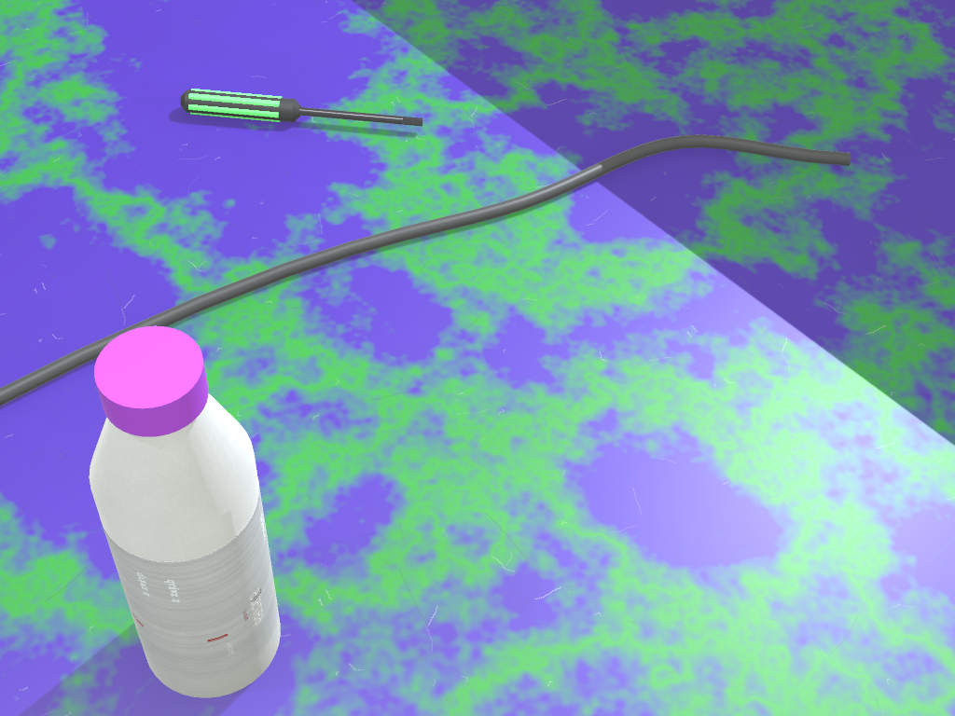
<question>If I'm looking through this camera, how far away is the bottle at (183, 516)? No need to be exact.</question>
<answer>38 centimeters</answer>
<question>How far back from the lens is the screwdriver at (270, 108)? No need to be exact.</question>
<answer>67 centimeters</answer>
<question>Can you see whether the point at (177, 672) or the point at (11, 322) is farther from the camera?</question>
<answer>The point at (11, 322)</answer>
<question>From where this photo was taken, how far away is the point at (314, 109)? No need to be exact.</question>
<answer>67 centimeters</answer>
